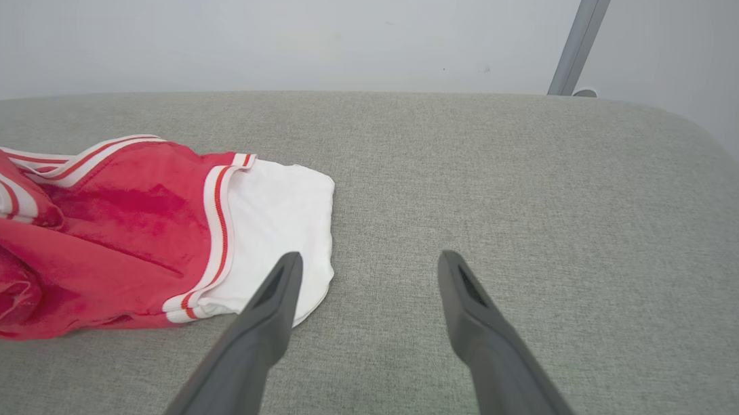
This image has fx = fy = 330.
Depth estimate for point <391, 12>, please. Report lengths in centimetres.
48.2 centimetres.
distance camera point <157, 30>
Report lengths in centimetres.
51.1 centimetres.
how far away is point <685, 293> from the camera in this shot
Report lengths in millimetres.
204 millimetres.
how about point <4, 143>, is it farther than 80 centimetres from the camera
Nope.
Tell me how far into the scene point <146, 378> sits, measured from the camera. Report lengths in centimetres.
17.5 centimetres.
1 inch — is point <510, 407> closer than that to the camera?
Nope.
